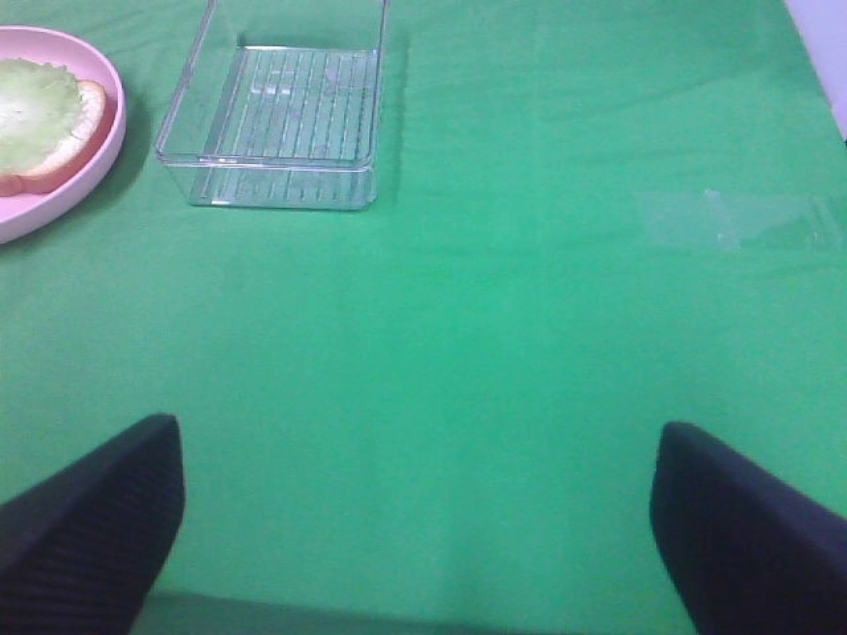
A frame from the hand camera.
At what distance from the camera does the bread appear?
Options: 195 mm | 933 mm | 89 mm | 426 mm
426 mm

Give the lateral move that would center the gripper on the bread.
Options: 217 mm to the right | 217 mm to the left
217 mm to the left

In the camera on the hand, the bread is how much up or down from the gripper center line?
4 mm up

